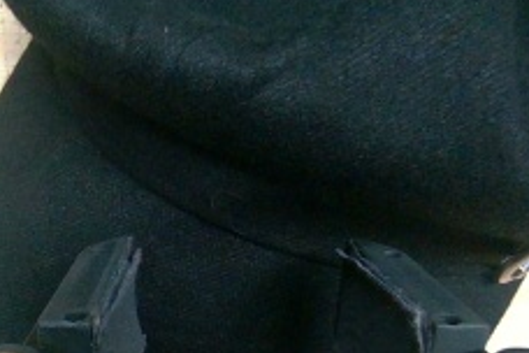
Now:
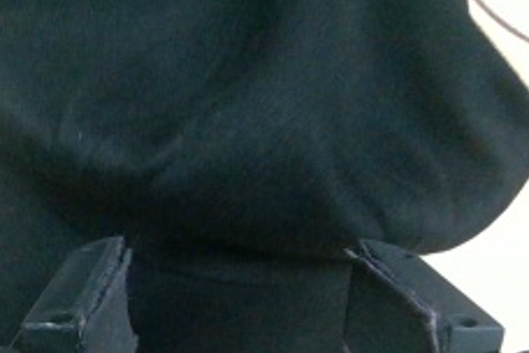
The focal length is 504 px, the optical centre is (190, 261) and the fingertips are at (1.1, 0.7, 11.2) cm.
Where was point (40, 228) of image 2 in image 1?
[91, 180]
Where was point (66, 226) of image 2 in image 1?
[123, 175]
